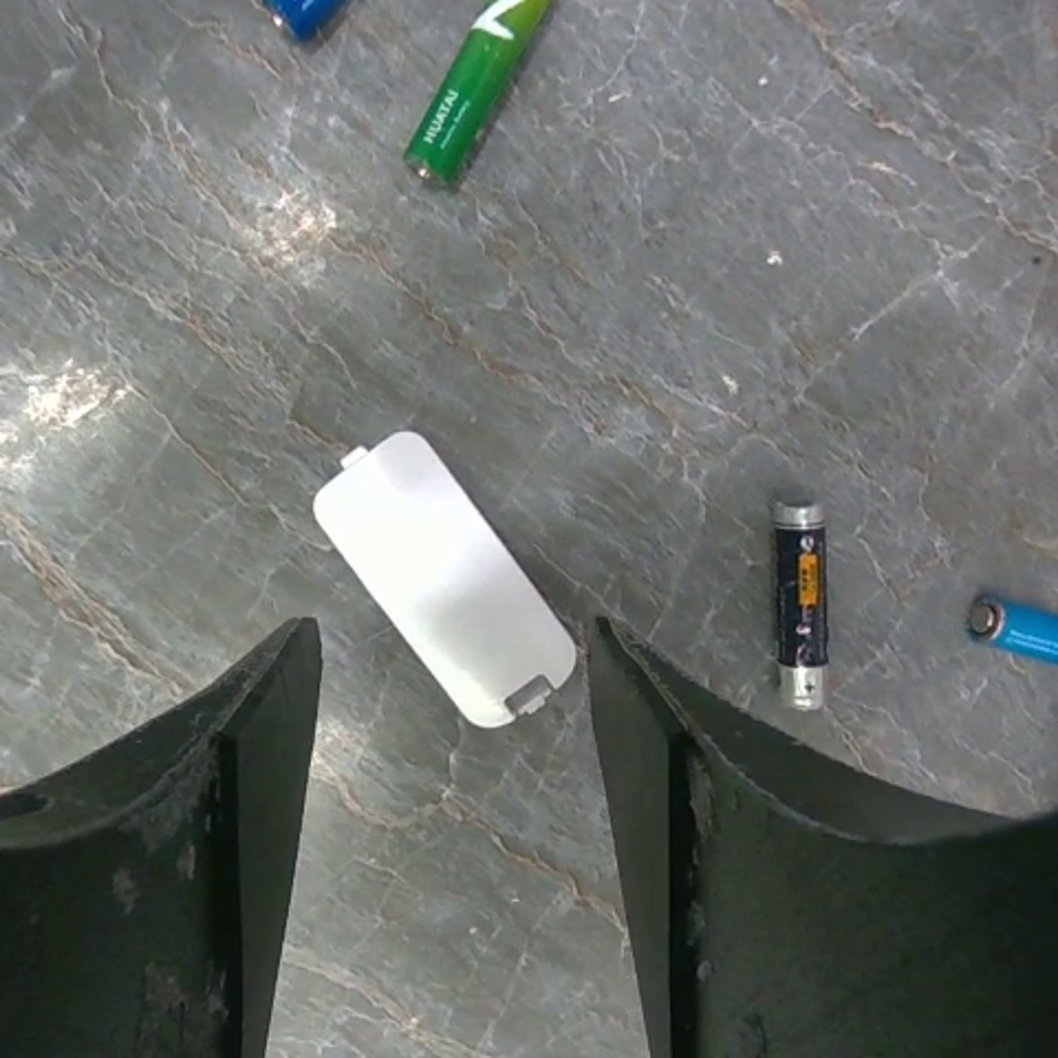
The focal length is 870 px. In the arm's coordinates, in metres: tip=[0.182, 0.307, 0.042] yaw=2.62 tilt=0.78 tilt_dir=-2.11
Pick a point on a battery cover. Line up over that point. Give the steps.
Battery cover: pixel (395, 512)
Spot straight below the gripper: (448, 608)
Gap right in the picture: about -0.010 m
Gap up in the picture: about 0.020 m
Picture right, in the arm's axes = (cos(yaw), sin(yaw)) = (cos(2.62), sin(2.62)) = (-0.867, 0.498)
Picture up, in the arm's axes = (-sin(yaw), cos(yaw)) = (-0.498, -0.867)
Move = gap right * picture right + gap up * picture up = -0.010 * (-0.867, 0.498) + 0.020 * (-0.498, -0.867) = (-0.001, -0.022) m
Goal = tip + move = (0.182, 0.307) + (-0.001, -0.022) = (0.181, 0.285) m
Distance to move = sqrt((-0.001)^2 + (-0.022)^2) = 0.022 m
Already lined up (within 0.02 m)? 0.022 >= 0.02, so no
